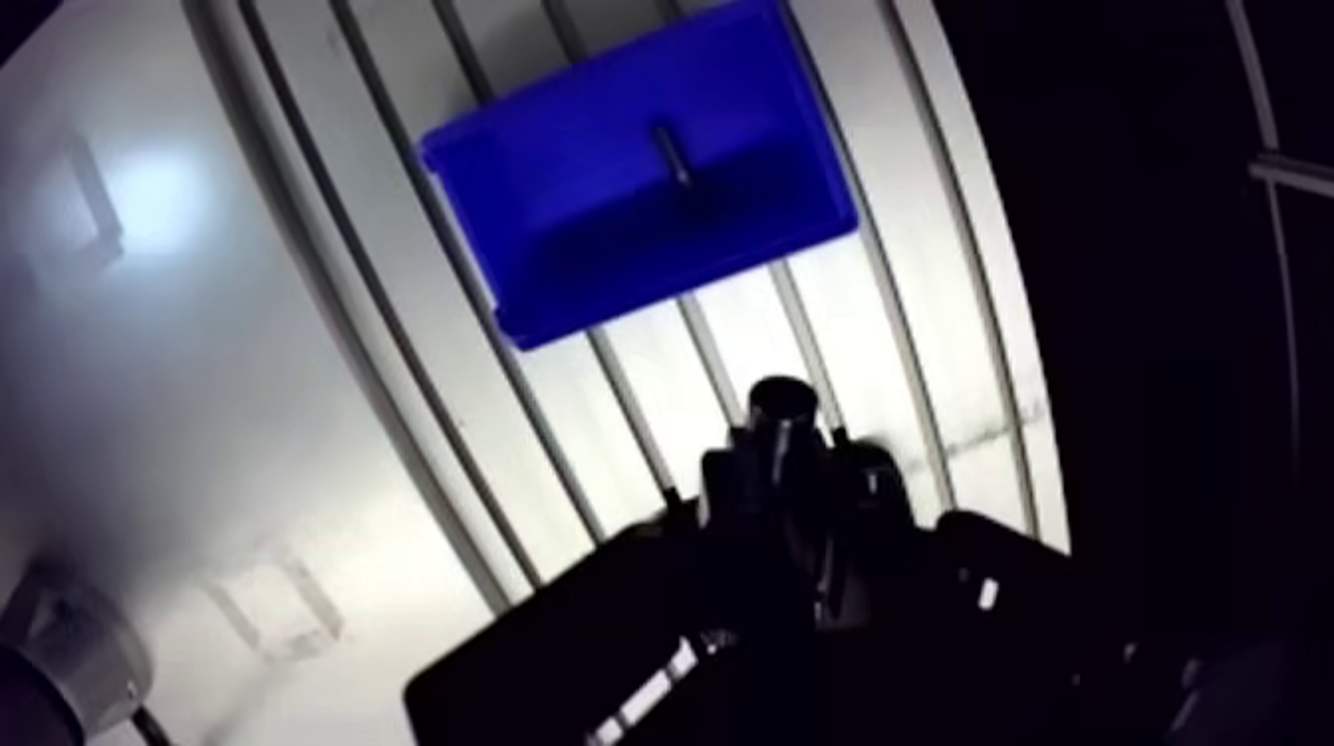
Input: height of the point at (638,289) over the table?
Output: 66 millimeters
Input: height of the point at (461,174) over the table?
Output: 25 millimeters
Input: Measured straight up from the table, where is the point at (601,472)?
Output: 0 millimeters
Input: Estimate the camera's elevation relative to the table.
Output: 372 millimeters
